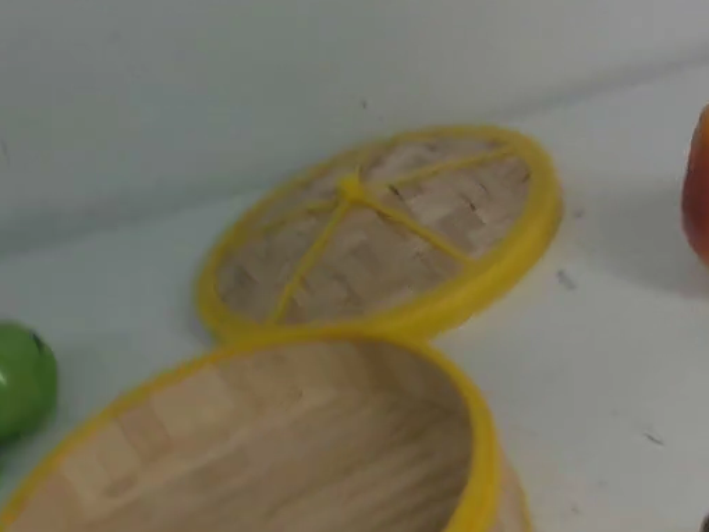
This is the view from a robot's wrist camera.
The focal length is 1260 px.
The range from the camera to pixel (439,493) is 514 mm.
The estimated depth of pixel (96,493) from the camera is 584 mm.
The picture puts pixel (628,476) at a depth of 532 mm.
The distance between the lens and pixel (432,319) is 656 mm.
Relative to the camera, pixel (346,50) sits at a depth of 830 mm.
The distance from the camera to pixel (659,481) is 522 mm.
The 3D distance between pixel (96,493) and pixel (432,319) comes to 193 mm.
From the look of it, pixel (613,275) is 647 mm from the camera.
